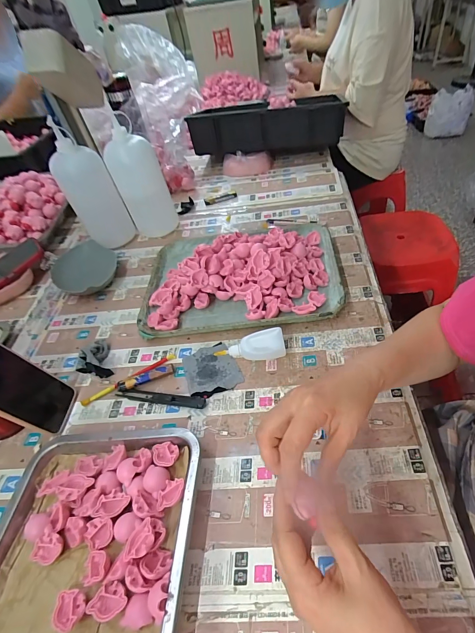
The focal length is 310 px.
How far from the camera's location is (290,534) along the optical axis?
198mm

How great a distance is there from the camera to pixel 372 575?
0.172m

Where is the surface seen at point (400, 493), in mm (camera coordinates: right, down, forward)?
(170, 187, 279)

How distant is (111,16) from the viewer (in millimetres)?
1651

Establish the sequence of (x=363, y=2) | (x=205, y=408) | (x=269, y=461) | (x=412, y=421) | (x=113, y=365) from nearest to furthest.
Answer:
(x=269, y=461) → (x=412, y=421) → (x=205, y=408) → (x=113, y=365) → (x=363, y=2)

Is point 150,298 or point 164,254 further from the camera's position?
point 164,254

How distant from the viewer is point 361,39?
1.030 metres

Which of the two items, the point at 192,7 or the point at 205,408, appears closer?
the point at 205,408

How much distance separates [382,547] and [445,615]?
6.6cm

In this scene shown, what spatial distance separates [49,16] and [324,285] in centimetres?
71.6

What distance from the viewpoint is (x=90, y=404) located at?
463 mm

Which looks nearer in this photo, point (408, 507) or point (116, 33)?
point (408, 507)

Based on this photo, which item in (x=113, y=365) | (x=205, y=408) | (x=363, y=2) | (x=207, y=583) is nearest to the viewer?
(x=207, y=583)

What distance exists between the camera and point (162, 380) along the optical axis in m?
0.468

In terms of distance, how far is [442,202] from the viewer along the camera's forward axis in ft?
6.231

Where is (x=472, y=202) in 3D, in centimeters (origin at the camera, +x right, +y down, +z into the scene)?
(136.6, -62.7, 176.4)

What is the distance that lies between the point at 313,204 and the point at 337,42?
0.752 meters

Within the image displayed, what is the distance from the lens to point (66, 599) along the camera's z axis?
0.275 meters

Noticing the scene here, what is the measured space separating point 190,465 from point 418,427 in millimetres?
270

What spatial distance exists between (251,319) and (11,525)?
0.380 m

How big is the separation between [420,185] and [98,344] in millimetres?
2242

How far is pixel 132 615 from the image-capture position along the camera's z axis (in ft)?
0.823

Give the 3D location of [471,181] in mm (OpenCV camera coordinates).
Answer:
(1222, -672, 1603)
